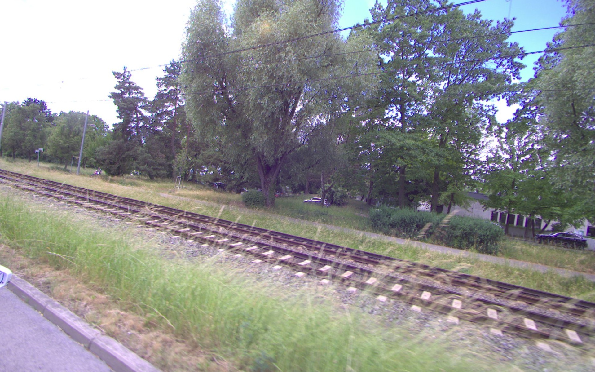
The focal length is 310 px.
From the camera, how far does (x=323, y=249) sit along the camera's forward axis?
10.8 metres

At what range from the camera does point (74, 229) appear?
5129 mm

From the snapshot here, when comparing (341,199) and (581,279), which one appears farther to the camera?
(341,199)

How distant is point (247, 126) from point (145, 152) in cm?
2108

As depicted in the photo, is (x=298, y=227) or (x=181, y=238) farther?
(x=298, y=227)

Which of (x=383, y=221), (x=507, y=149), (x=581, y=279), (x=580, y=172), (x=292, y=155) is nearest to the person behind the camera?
(x=581, y=279)

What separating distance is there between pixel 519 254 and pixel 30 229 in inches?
788

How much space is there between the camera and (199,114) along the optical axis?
23.7 metres

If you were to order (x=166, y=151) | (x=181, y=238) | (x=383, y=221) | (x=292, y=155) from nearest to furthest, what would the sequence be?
(x=181, y=238), (x=383, y=221), (x=292, y=155), (x=166, y=151)

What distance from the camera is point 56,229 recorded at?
5.19 metres

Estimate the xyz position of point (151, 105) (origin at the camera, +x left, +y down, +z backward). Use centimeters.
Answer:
(2120, -1223, -4386)

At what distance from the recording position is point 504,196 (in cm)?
3684

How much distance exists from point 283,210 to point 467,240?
511 inches

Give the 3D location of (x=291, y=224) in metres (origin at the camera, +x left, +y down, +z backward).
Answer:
(0.44, 1.78, -18.42)

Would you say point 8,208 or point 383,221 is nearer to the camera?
point 8,208

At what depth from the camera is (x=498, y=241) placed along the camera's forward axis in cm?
1698

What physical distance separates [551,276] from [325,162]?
1663cm

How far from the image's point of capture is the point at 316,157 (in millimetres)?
24585

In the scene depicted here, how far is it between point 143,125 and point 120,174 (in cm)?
820

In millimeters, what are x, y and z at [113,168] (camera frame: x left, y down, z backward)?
(25639, -3483, -42235)

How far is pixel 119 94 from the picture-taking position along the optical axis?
39.3 meters

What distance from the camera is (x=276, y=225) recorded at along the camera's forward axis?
1789 centimetres

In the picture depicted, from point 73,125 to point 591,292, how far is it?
6012cm
